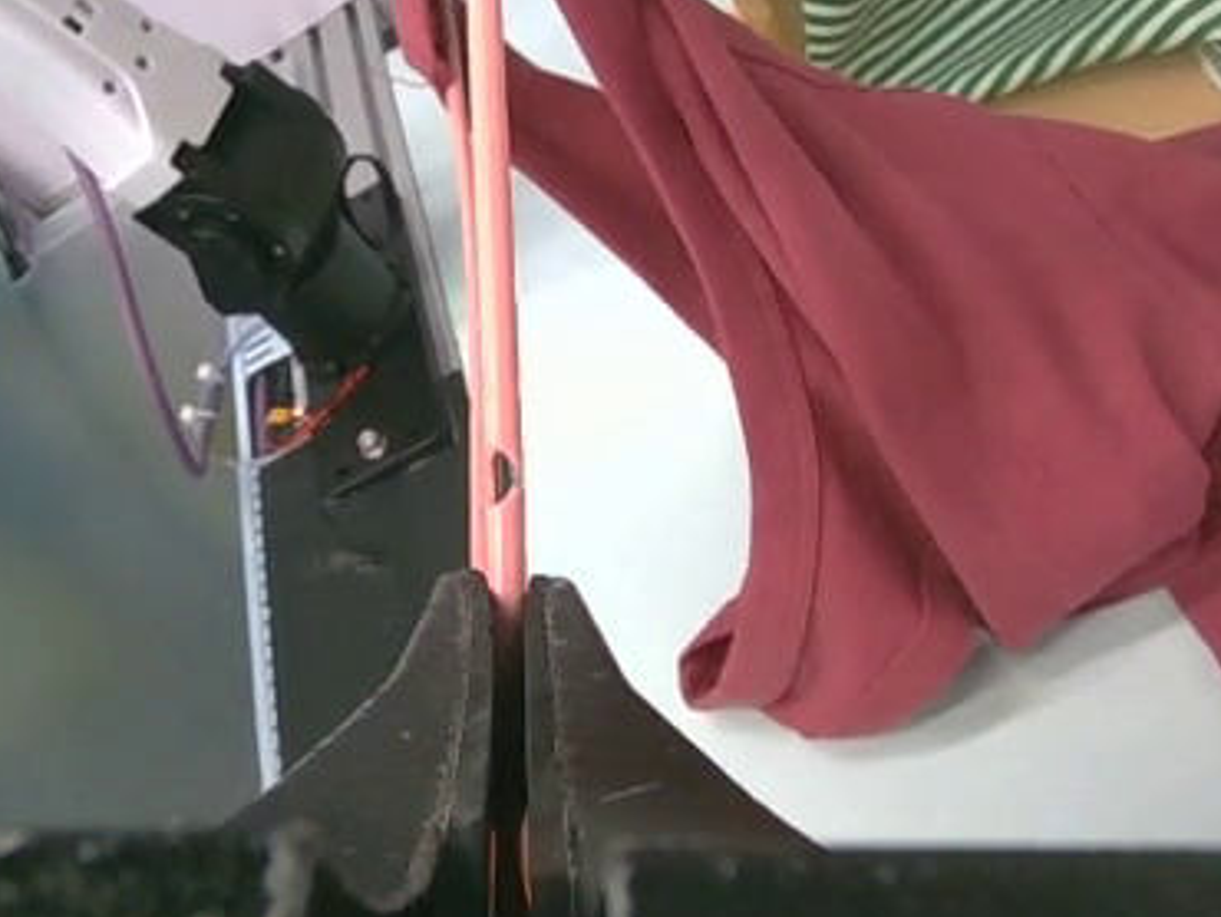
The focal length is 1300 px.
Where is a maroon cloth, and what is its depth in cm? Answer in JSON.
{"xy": [1060, 367], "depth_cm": 35.3}
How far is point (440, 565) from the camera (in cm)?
55.2
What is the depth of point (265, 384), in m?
0.681
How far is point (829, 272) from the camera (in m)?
0.320
